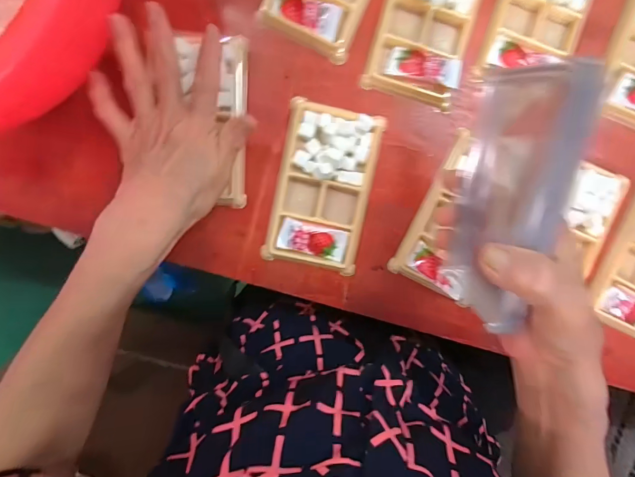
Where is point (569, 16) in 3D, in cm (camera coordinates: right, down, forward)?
(21.6, -19.0, 29.6)

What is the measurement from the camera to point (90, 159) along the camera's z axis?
0.32m

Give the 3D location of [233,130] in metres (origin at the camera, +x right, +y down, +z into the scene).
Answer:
(-0.062, -0.082, 0.287)

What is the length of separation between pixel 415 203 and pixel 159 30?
0.24 m

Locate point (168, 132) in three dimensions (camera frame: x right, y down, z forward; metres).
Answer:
(-0.106, -0.076, 0.277)

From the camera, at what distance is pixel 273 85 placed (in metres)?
0.32

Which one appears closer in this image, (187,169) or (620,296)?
(187,169)

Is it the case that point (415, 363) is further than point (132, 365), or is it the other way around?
point (132, 365)

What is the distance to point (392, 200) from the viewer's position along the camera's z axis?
0.32 m

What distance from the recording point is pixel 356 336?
0.37 metres

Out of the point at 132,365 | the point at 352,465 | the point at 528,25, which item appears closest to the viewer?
the point at 352,465

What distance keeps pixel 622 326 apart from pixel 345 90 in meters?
0.33

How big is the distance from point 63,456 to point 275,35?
13.83 inches

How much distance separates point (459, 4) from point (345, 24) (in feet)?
0.32

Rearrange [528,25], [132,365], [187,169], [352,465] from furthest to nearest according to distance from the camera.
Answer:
[132,365] > [528,25] > [187,169] > [352,465]

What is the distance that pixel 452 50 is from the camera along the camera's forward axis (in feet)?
1.00

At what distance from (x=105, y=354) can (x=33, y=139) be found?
7.34 inches

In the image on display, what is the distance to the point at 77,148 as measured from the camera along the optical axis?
314 mm

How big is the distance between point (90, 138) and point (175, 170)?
96mm

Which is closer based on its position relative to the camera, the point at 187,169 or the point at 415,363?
the point at 187,169

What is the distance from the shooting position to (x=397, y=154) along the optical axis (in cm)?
31.5

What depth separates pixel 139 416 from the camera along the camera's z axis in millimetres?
566

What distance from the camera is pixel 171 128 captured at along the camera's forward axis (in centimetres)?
27.8
